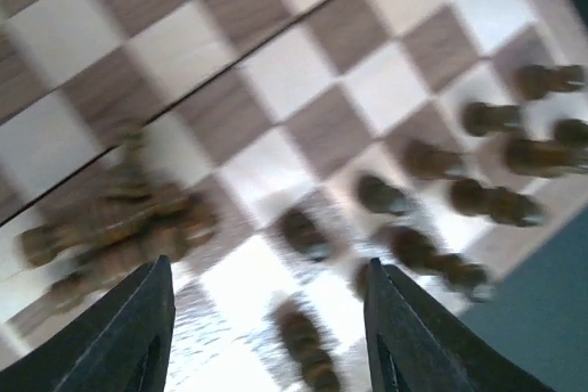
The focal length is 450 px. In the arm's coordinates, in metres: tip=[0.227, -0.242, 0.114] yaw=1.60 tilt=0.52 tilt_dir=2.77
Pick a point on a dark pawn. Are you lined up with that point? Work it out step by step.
Dark pawn: at (506, 206)
Spot straight below the gripper: (229, 223)
Error right in the picture ≈ 0.096 m
Error up in the picture ≈ 0.008 m
Picture right, in the arm's axes = (cos(yaw), sin(yaw)) = (cos(1.60), sin(1.60)) = (-0.029, 1.000)
Picture up, in the arm's axes = (-sin(yaw), cos(yaw)) = (-1.000, -0.029)
Move = error right × picture right + error up × picture up = 0.096 × (-0.029, 1.000) + 0.008 × (-1.000, -0.029) = (-0.011, 0.096) m
Target = tip + move = (0.227, -0.242) + (-0.011, 0.096) = (0.216, -0.146) m
Length of the move = √((-0.011)² + 0.096²) = 0.097 m
Lined up (within 0.02 m)? 0.097 ≥ 0.02, so no
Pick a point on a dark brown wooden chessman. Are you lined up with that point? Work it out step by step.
Dark brown wooden chessman: at (297, 332)
Spot straight below the gripper: (229, 223)
Error right in the picture ≈ 0.026 m
Error up in the picture ≈ -0.042 m
Picture right, in the arm's axes = (cos(yaw), sin(yaw)) = (cos(1.60), sin(1.60)) = (-0.029, 1.000)
Picture up, in the arm's axes = (-sin(yaw), cos(yaw)) = (-1.000, -0.029)
Move = error right × picture right + error up × picture up = 0.026 × (-0.029, 1.000) + (-0.042) × (-1.000, -0.029) = (0.041, 0.027) m
Target = tip + move = (0.227, -0.242) + (0.041, 0.027) = (0.268, -0.215) m
Length of the move = √(0.041² + 0.027²) = 0.049 m
Lined up (within 0.02 m)? 0.049 ≥ 0.02, so no
